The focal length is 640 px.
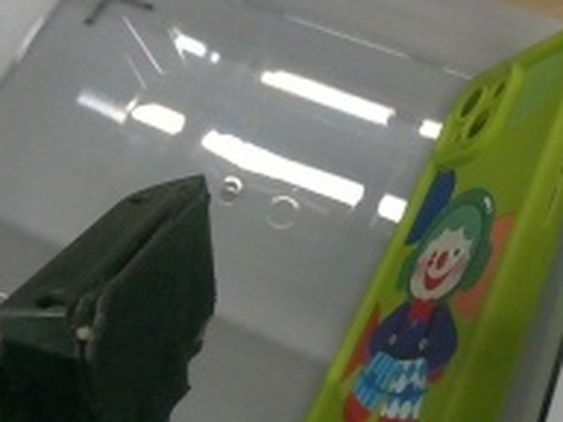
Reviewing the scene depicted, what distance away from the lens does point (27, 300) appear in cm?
6.9

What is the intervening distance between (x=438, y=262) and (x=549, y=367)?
0.211 ft

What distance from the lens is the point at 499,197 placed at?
0.169m

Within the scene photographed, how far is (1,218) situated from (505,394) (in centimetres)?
19.8

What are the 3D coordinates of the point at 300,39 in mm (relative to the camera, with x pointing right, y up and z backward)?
(9, 72, -267)

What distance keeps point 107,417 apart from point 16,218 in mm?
205

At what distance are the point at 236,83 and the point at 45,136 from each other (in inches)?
3.02

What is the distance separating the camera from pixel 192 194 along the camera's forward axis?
0.091 metres

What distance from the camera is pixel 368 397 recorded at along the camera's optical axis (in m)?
0.182

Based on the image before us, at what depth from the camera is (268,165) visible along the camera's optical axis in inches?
9.81

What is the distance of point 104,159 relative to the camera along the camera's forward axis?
10.32 inches

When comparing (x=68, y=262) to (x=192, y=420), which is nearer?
(x=68, y=262)

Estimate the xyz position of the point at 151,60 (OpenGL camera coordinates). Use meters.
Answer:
(-0.052, 0.063, -0.275)

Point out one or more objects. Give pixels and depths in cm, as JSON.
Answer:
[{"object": "lime-green phone case", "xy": [467, 271], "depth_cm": 16.6}]

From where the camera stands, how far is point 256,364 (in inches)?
8.85

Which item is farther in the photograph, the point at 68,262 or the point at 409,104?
the point at 409,104

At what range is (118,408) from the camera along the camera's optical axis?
73 mm
